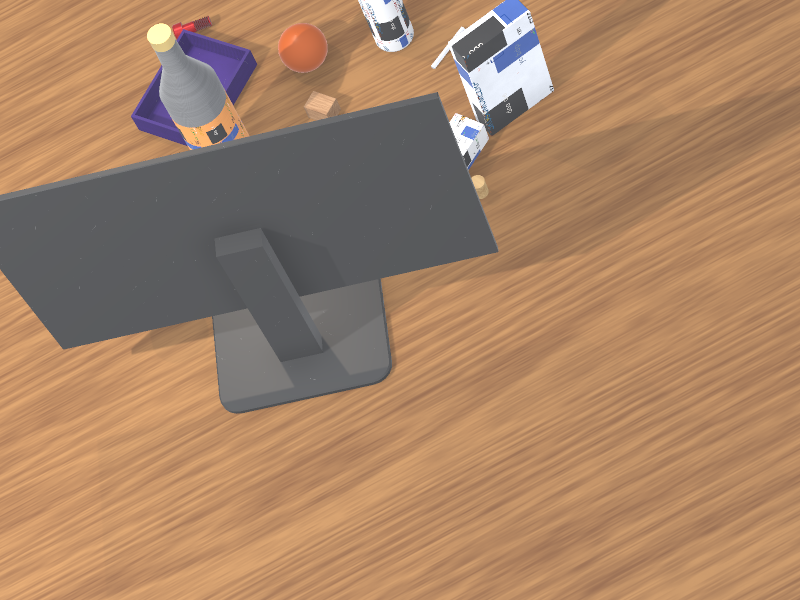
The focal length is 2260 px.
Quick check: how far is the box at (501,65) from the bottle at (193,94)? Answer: Around 0.38 m.
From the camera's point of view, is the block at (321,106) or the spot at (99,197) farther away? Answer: The block at (321,106) is further.
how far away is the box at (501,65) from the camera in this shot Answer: Around 2.81 m.
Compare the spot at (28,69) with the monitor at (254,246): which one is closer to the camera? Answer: The monitor at (254,246) is in front.
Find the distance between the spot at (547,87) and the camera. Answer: Estimated at 2.90 m.
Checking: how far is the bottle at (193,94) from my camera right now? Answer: I'd estimate 2.79 m.
